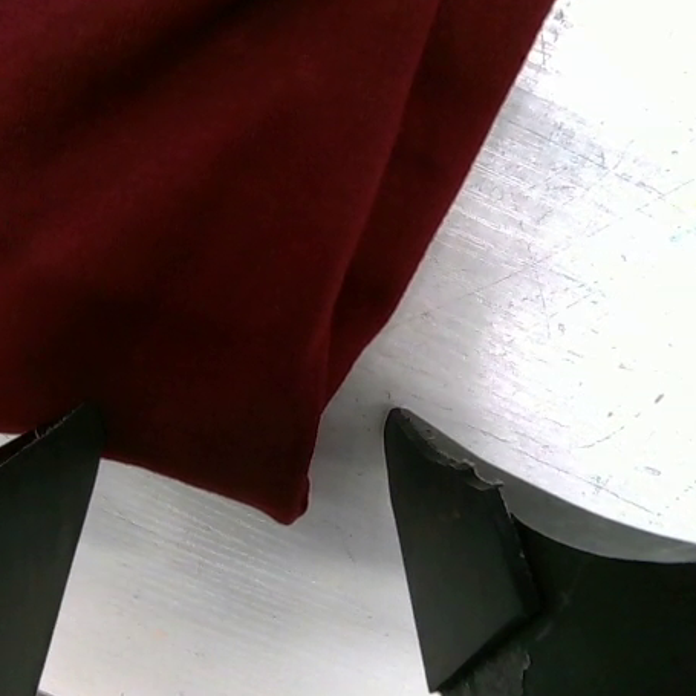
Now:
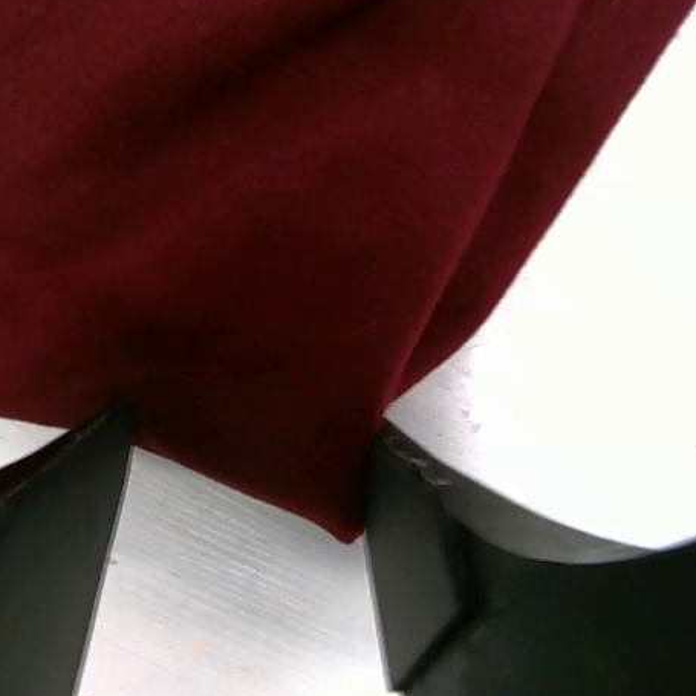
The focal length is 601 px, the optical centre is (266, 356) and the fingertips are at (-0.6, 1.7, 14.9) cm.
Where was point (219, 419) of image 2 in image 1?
[147, 411]
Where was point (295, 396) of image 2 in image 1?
[217, 385]
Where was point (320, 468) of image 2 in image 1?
[248, 454]
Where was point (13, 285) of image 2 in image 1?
out of view
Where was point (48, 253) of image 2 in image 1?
out of view
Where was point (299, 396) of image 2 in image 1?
[220, 385]
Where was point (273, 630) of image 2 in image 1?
[223, 615]
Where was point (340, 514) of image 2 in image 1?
[278, 496]
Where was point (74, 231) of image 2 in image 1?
out of view
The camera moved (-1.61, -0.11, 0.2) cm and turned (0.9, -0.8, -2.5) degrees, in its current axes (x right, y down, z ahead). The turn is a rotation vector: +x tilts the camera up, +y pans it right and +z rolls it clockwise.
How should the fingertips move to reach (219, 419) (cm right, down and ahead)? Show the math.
In image 1: (147, 411)
Lens distortion: small
Without the rotation = (147, 411) rotated by (-0.9, 0.8, 2.5) degrees = (153, 415)
Parallax in x = 153 − 219 = -66 px
Pixels from centre = 153 − 266 = -113 px
Depth = (focal length × move right − pixels from centre × move ahead) ÷ parallax = (601 × (-1.61) − (-113) × 0.2) ÷ (-66) = (-967.61 − (-22.6)) ÷ (-66) = -945.01 ÷ (-66) = 14.3 cm
Right of the camera = (x − centre x) × depth ÷ focal length = (219 − 266) × 14.3 ÷ 601 = -1.1 cm
Down from the camera = (y − centre y) × depth ÷ focal length = (419 − 356) × 14.3 ÷ 601 = 1.5 cm
From the fingertips = (right, down, depth) − fingertips = (-1.1, 1.5, 14.3) − (-0.6, 1.7, 14.9) = (-0.5, -0.2, -0.6) cm
Is that point where the fingertips would close? yes
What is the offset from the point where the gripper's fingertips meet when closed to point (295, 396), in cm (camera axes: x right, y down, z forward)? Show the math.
In image 1: (217, 385)
Lens distortion: small
Without the rotation = (217, 385) rotated by (-0.9, 0.8, 2.5) degrees = (224, 392)
Parallax in x = 224 − 295 = -71 px
Pixels from centre = 224 − 266 = -42 px
Depth = (focal length × move right − pixels from centre × move ahead) ÷ parallax = (601 × (-1.61) − (-42) × 0.2) ÷ (-71) = (-967.61 − (-8.4)) ÷ (-71) = -959.21 ÷ (-71) = 13.5 cm
Right of the camera = (x − centre x) × depth ÷ focal length = (295 − 266) × 13.5 ÷ 601 = 0.7 cm
Down from the camera = (y − centre y) × depth ÷ focal length = (396 − 356) × 13.5 ÷ 601 = 0.9 cm
From the fingertips = (right, down, depth) − fingertips = (0.7, 0.9, 13.5) − (-0.6, 1.7, 14.9) = (1.3, -0.8, -1.4) cm
Is that point where the fingertips would close? maybe
